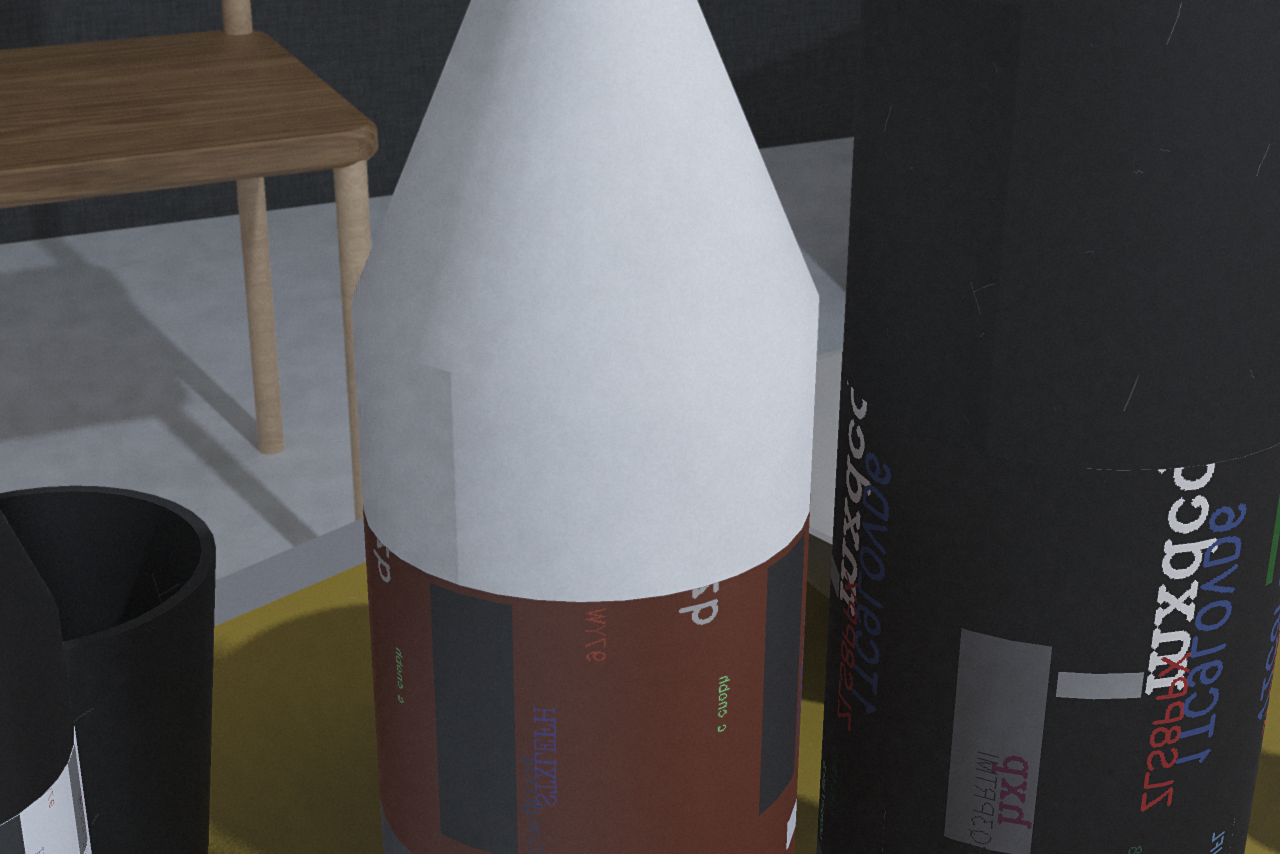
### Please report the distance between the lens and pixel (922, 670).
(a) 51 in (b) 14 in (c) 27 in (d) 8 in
(b) 14 in

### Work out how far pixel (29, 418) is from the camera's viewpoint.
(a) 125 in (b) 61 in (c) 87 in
(c) 87 in

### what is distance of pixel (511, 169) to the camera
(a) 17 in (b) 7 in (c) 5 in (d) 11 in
(d) 11 in

